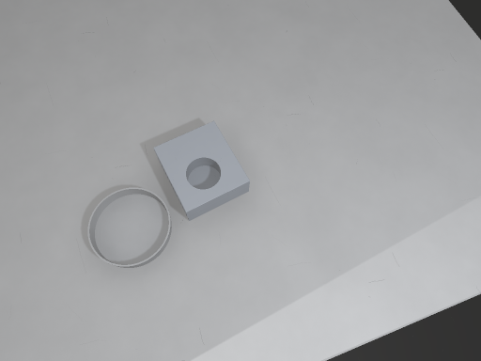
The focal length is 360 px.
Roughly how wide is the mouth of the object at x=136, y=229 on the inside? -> ~85 mm
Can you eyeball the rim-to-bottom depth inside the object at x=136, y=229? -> ~14 mm
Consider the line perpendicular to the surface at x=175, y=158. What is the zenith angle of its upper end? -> ~0 degrees
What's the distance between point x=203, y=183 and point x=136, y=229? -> ~90 mm
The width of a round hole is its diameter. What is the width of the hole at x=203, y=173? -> ~39 mm
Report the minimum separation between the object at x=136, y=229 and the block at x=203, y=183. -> ~15 mm
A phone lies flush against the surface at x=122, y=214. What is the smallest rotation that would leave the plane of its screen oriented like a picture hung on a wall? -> ~90 degrees
